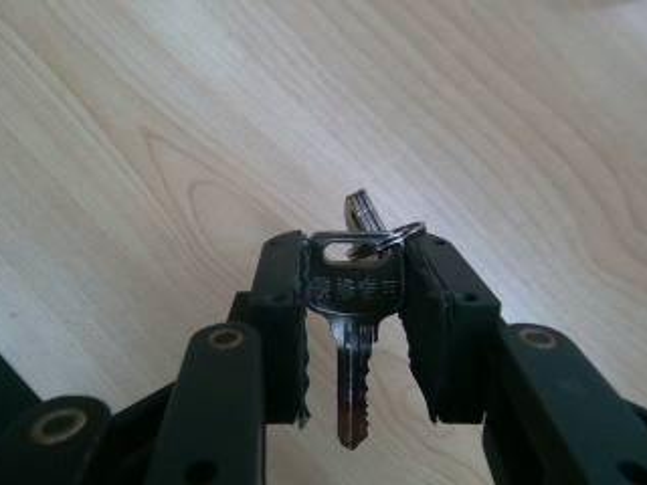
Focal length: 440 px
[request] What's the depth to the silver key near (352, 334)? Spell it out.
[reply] ten centimetres
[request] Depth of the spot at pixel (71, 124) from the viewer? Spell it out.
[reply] eighteen centimetres
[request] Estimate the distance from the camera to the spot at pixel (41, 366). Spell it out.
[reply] seventeen centimetres
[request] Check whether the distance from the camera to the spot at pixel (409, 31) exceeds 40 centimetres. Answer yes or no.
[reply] no
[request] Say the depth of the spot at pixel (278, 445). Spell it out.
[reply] seventeen centimetres
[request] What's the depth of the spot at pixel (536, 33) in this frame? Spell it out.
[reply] twenty centimetres
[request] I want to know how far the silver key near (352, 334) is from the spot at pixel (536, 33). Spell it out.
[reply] eighteen centimetres
